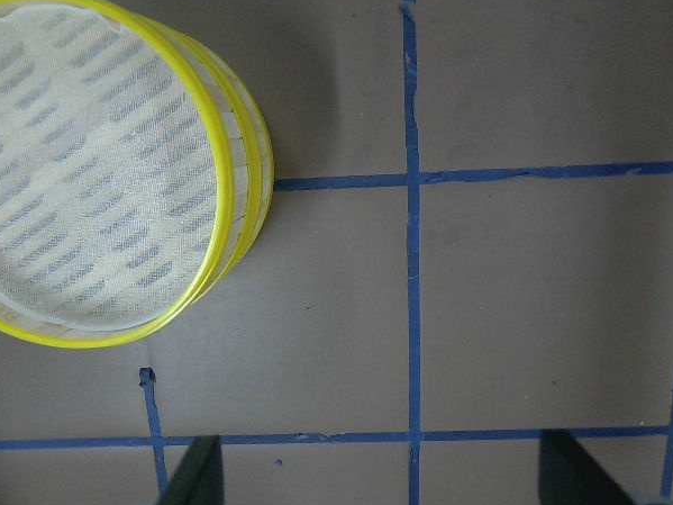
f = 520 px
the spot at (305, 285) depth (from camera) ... 0.454 meters
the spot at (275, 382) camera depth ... 0.477 meters
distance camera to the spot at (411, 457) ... 0.490 meters
